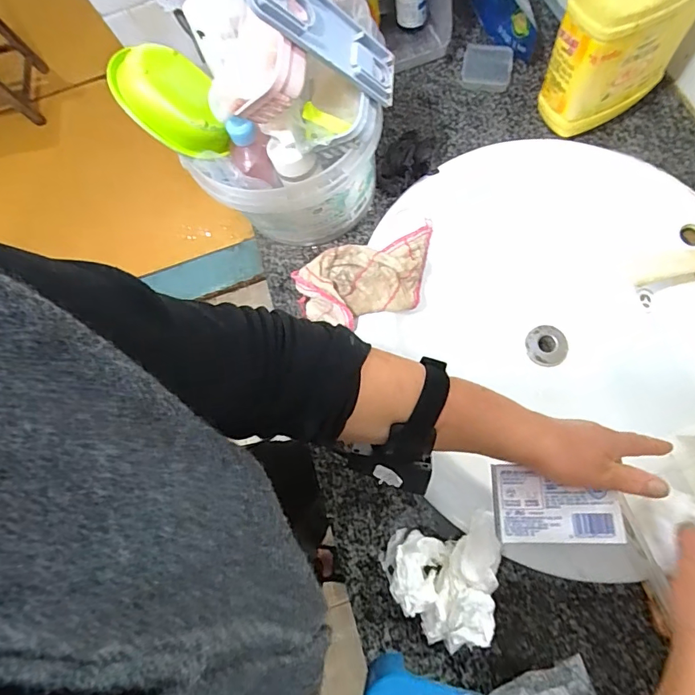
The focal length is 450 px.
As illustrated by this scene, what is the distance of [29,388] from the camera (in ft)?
0.55

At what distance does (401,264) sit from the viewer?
0.52 m

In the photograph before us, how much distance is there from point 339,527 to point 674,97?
26.37 inches

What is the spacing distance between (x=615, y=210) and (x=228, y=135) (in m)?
0.48

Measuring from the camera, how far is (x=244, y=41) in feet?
1.23

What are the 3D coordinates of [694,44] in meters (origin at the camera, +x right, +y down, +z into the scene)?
(0.422, -0.367, 0.475)

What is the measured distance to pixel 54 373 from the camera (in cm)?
18.0

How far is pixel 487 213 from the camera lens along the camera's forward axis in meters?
0.59

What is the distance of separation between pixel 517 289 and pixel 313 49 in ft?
1.38

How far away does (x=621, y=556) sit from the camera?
423 millimetres

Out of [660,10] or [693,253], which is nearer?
[660,10]

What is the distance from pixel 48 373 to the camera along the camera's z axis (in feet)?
0.58

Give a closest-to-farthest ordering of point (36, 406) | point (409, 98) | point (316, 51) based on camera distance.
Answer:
1. point (36, 406)
2. point (316, 51)
3. point (409, 98)

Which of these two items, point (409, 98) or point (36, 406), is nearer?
point (36, 406)

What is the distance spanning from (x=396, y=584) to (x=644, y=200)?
523 mm

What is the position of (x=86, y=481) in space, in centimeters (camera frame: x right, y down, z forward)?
(-9.2, 4.6, 17.7)

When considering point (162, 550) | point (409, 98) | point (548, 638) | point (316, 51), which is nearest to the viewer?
point (162, 550)

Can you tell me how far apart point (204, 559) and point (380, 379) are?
0.514 ft

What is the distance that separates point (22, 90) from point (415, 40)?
2.11 m

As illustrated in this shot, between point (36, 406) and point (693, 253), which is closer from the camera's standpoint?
point (36, 406)

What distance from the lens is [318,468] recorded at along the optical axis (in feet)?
1.67

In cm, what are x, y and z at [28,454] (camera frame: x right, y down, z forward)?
(-10.2, 3.3, 16.2)

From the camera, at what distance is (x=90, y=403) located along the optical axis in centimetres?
19.0
